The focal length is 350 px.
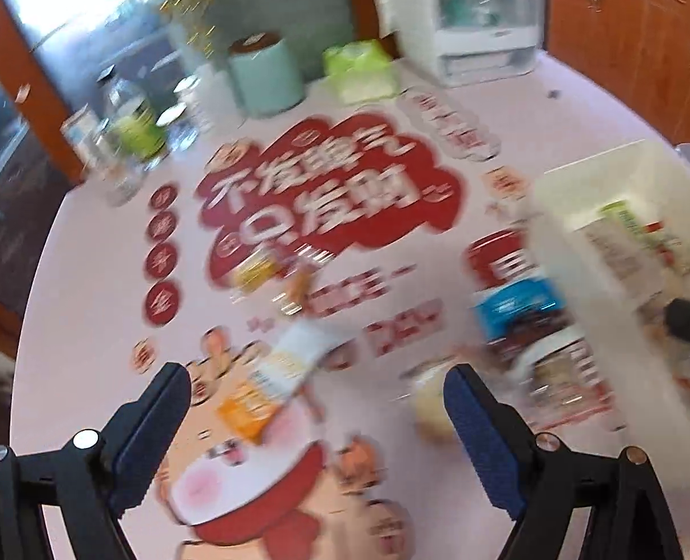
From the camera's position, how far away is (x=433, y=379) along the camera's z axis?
0.249 m

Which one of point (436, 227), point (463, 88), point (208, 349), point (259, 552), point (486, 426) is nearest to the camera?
point (486, 426)

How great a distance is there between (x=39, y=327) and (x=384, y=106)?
650 mm

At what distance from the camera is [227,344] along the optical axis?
0.329m

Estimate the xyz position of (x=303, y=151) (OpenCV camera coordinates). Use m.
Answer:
(-0.057, -0.185, 0.478)

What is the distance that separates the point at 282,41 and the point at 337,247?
380 mm

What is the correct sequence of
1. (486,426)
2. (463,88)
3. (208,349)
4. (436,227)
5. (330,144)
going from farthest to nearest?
1. (463,88)
2. (330,144)
3. (436,227)
4. (208,349)
5. (486,426)

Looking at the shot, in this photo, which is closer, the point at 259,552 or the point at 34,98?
the point at 259,552

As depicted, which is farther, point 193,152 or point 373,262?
point 193,152

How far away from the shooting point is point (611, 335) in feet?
0.723

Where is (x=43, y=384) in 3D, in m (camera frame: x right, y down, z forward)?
(-0.399, 0.145, 0.327)

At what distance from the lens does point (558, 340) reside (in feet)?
0.846

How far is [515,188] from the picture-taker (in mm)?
382

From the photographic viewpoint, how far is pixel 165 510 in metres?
0.240

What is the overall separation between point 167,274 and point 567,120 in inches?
25.10

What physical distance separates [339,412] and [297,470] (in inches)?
2.37

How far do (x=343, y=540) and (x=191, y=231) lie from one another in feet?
1.287

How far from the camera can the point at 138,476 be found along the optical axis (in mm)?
65

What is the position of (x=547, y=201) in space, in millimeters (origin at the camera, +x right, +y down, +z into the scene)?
(203, -76, 302)

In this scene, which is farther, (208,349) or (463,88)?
(463,88)

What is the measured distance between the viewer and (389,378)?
0.290 metres

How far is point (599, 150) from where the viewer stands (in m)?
0.401

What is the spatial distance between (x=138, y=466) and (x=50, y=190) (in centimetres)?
201.4
